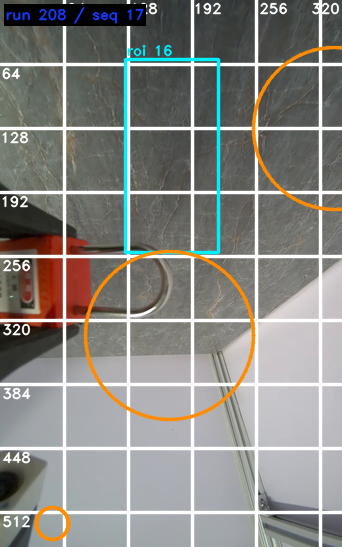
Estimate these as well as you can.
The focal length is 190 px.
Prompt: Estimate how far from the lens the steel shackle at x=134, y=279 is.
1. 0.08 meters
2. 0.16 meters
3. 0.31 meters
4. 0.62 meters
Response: 3. 0.31 meters

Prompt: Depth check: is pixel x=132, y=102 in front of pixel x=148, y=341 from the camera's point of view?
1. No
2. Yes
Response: 2. Yes

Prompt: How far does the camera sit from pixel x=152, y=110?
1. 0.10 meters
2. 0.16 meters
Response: 2. 0.16 meters

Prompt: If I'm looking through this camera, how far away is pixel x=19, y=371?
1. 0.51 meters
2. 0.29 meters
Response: 1. 0.51 meters

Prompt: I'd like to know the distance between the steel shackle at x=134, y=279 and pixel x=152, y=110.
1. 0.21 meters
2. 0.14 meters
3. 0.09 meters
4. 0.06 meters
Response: 1. 0.21 meters

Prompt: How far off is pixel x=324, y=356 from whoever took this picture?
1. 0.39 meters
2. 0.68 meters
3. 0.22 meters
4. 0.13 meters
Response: 1. 0.39 meters

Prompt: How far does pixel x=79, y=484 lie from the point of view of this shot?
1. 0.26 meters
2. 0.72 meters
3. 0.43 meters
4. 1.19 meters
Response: 3. 0.43 meters

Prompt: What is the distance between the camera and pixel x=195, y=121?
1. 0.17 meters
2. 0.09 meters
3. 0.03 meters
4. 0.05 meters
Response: 1. 0.17 meters

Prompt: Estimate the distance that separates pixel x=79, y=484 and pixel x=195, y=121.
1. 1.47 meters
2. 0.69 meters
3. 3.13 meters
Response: 2. 0.69 meters

